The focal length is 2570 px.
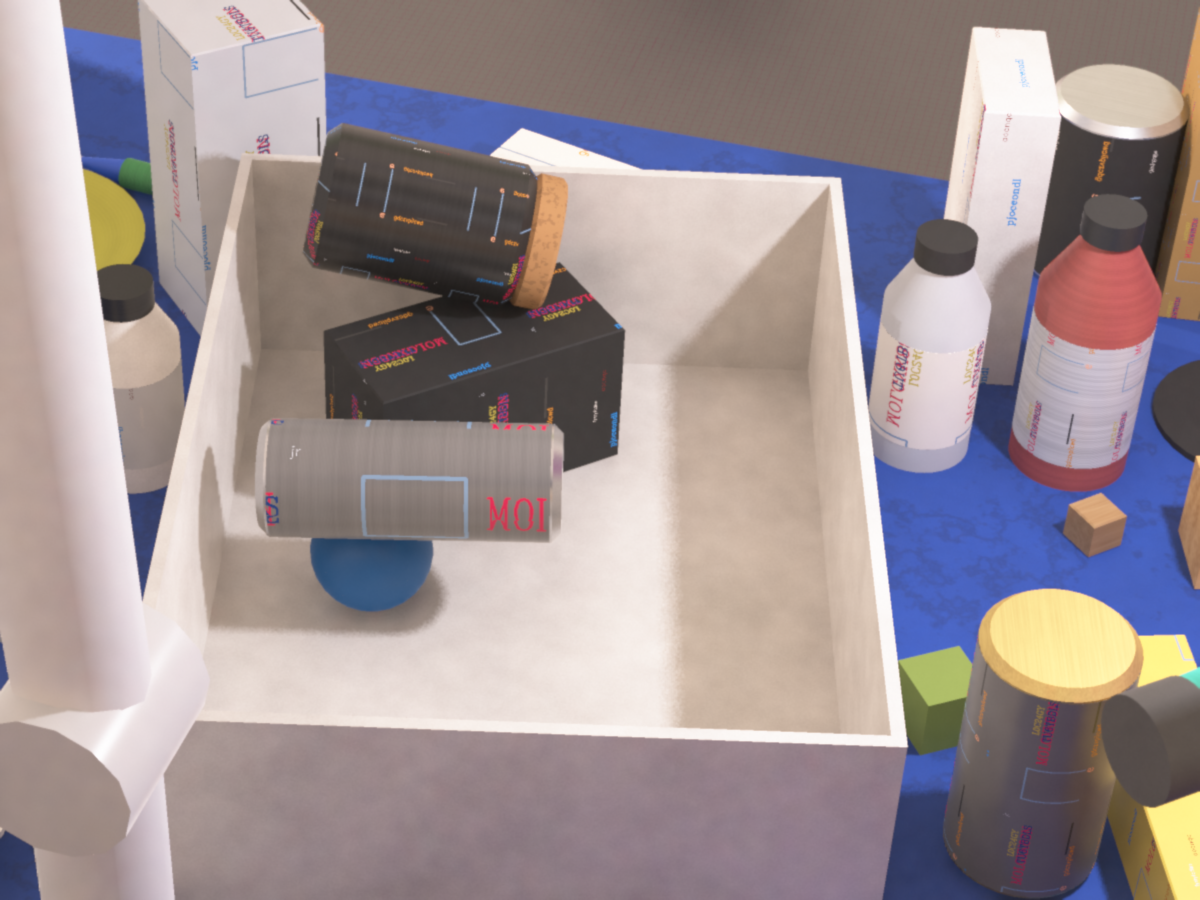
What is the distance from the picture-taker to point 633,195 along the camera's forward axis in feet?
4.243

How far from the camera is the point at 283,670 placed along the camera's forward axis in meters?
1.166

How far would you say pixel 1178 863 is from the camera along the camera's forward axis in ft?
3.419

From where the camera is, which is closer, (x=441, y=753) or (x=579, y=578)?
(x=441, y=753)

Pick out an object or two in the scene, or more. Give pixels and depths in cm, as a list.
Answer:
- can (409, 480): 112.0 cm
- bottle (1087, 352): 124.2 cm

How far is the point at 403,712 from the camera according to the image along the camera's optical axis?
114.8 cm

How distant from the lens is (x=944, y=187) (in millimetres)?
1512

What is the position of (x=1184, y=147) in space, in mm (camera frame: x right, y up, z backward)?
(316, 164, -1392)

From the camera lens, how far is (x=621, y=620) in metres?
1.202

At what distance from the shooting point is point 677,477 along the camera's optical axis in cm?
128.6

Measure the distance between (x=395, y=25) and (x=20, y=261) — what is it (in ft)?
7.431

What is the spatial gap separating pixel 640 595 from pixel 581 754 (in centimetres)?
23.8

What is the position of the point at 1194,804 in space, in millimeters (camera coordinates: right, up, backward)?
(247, -147, -1068)

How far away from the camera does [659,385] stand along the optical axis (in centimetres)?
134.5

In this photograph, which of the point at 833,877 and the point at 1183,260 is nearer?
the point at 833,877

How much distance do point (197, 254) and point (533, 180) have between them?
20.7 cm

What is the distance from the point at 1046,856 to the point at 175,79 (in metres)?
0.572

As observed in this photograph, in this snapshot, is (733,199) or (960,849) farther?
(733,199)
